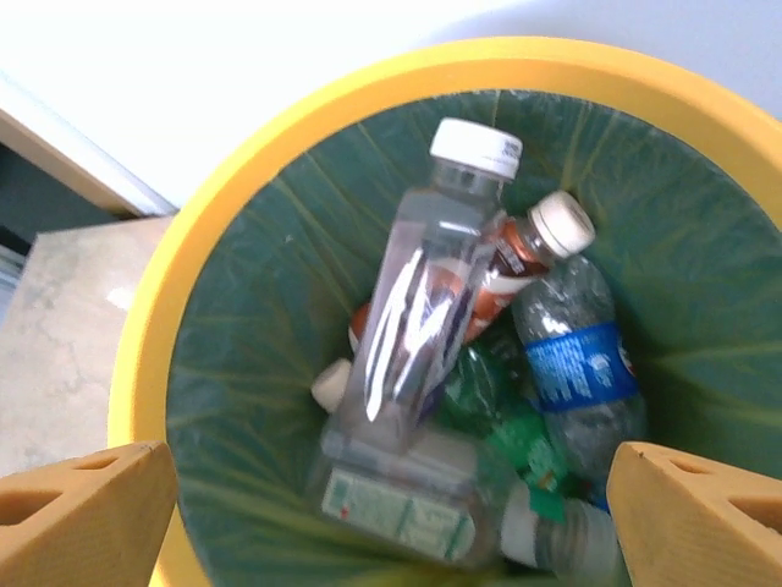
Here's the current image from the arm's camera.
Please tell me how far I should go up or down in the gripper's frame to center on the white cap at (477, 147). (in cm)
3.4 centimetres up

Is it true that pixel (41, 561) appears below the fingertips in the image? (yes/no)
yes

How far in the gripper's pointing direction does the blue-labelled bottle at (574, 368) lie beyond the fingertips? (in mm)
151 millimetres

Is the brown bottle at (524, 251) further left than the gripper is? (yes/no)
no

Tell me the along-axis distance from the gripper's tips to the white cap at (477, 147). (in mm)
144 millimetres

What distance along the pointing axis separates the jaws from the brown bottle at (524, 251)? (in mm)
169 millimetres

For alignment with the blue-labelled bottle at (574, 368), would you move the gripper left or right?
right

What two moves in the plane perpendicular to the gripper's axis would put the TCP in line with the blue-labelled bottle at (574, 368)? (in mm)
101 millimetres to the right, 86 millimetres down

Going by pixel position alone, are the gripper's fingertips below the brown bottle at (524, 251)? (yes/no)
yes

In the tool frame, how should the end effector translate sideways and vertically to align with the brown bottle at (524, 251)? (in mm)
69 millimetres to the right, 23 millimetres down

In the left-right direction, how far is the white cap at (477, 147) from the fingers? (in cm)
3.6 centimetres to the right

